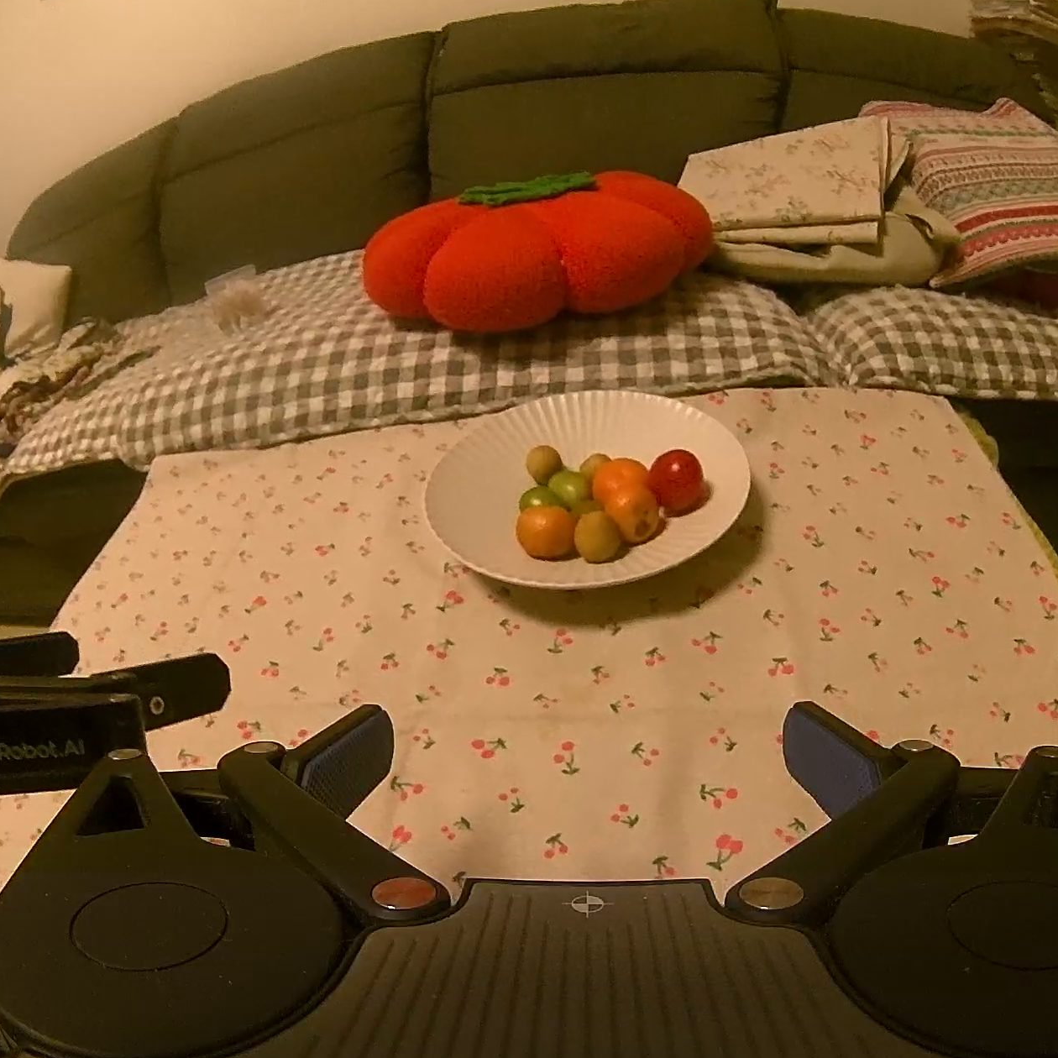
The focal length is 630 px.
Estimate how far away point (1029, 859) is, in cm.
5.3
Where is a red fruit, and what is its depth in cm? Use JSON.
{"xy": [674, 477], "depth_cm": 38.0}
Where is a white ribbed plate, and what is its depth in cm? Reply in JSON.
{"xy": [474, 489], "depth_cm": 42.4}
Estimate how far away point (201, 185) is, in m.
0.872
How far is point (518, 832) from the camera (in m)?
0.268
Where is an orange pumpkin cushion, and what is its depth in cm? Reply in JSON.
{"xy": [497, 257], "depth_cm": 48.9}
